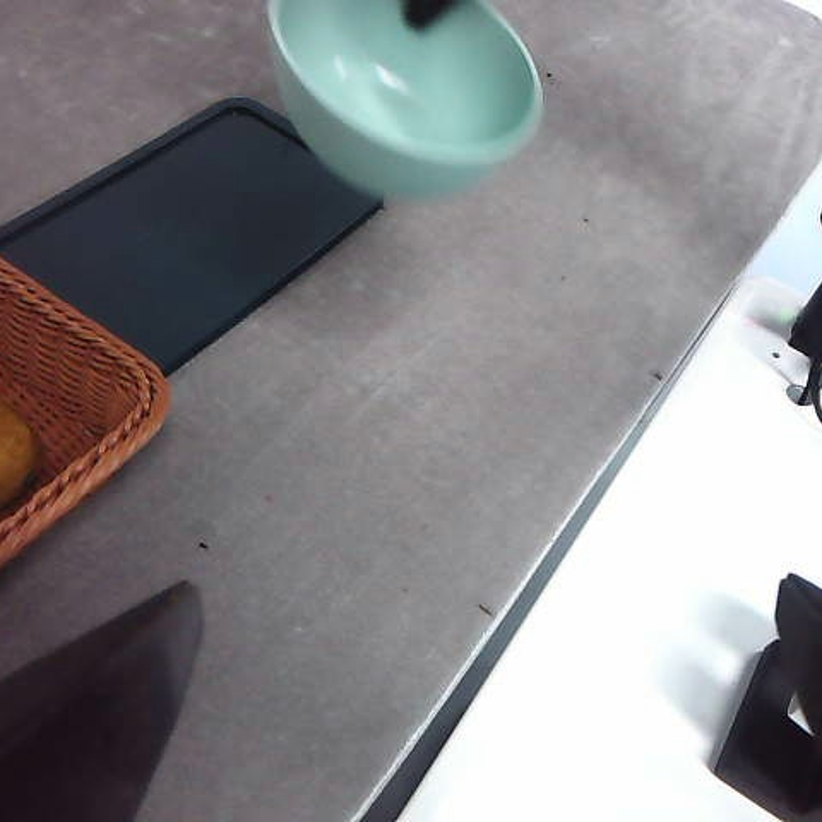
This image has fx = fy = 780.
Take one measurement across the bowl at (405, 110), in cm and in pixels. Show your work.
Physical size ≈ 14.5 cm
Edge pixels: (283, 98), (542, 98)
Size in pixels = 542 − 283 = 259 px
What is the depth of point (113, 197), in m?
0.554
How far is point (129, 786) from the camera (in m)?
0.102
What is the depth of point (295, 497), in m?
0.450
